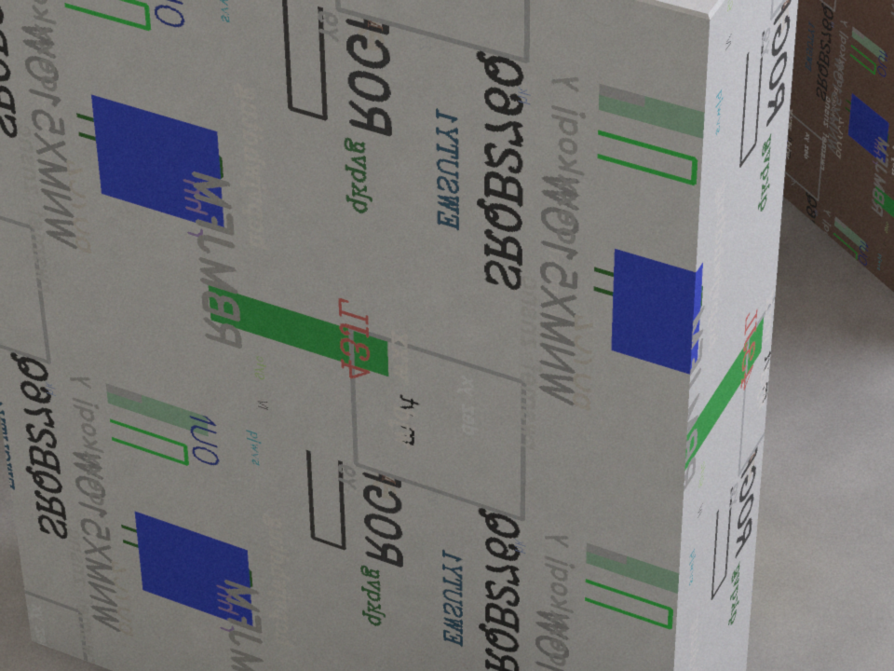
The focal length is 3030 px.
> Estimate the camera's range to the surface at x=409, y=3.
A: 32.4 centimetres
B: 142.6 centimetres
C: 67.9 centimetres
C: 67.9 centimetres
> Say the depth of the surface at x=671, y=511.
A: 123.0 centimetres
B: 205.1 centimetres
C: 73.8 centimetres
C: 73.8 centimetres
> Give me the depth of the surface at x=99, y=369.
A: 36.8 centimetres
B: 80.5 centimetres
B: 80.5 centimetres
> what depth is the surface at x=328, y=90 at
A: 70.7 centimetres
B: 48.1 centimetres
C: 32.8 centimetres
A: 70.7 centimetres
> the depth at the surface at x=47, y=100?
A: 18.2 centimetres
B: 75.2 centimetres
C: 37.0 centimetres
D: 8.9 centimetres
B: 75.2 centimetres
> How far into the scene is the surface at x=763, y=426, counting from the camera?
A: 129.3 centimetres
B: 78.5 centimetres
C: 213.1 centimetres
B: 78.5 centimetres
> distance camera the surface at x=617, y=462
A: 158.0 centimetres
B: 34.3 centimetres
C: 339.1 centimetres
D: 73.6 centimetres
D: 73.6 centimetres
